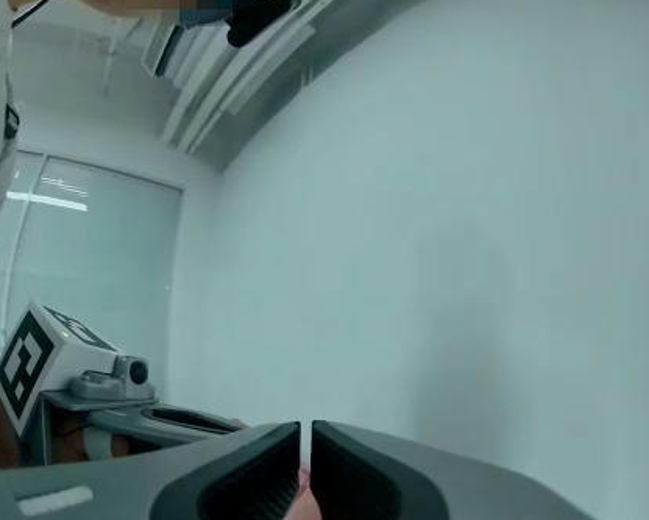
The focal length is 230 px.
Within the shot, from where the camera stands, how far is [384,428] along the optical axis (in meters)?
0.58

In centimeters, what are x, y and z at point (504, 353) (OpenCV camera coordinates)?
(42.7, 19.9, 44.8)

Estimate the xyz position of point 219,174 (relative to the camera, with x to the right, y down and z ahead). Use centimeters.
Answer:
(-100.1, -86.2, 216.4)

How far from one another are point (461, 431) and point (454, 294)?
1.168ft

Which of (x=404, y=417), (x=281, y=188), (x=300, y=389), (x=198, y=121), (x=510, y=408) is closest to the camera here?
(x=510, y=408)

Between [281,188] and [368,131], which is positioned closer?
[368,131]

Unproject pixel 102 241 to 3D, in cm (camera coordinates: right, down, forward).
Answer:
(-156.9, -21.0, 130.4)

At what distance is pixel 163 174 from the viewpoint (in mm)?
1761

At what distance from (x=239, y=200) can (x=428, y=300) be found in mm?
1447

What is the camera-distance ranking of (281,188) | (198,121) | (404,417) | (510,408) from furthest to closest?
(198,121), (281,188), (404,417), (510,408)

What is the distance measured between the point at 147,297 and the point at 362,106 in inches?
70.27

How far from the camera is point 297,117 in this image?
4.408 feet

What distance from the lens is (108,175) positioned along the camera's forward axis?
1.42 m

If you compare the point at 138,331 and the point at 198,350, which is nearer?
the point at 138,331

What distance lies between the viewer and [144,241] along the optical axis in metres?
1.54

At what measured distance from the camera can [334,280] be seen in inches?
33.89

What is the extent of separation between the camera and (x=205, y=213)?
1.97 meters

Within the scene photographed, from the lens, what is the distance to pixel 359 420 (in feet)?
2.09

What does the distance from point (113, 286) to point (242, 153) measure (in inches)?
55.08

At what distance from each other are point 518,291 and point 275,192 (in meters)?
1.18

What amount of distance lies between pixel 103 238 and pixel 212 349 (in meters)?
1.15

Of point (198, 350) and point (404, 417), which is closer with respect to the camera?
point (404, 417)

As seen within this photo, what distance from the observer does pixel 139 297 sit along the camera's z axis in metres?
1.41
